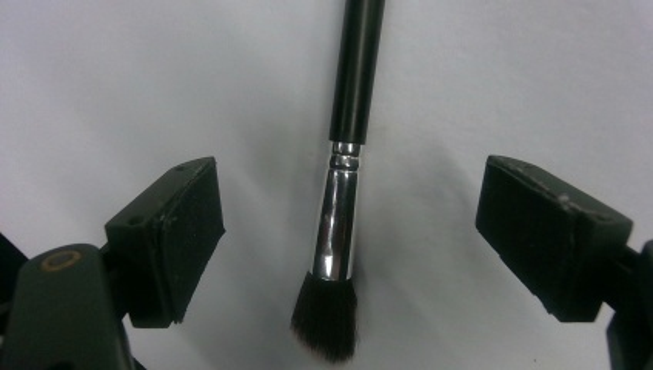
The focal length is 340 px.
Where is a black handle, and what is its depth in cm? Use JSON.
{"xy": [359, 20], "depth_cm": 9.7}
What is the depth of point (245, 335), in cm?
12.7
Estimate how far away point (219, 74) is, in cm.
11.0
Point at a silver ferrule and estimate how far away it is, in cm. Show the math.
Pixel: (331, 265)
Edge pixels: (330, 280), (348, 144)
Size in pixels = sqrt((348 - 330)^2 + (280 - 144)^2) = 137 px
Real size ≈ 4.5 cm
Depth = focal length * real size / size in pixels = 340 * 4.5 / 137 = 11.2 cm
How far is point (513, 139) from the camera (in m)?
0.109
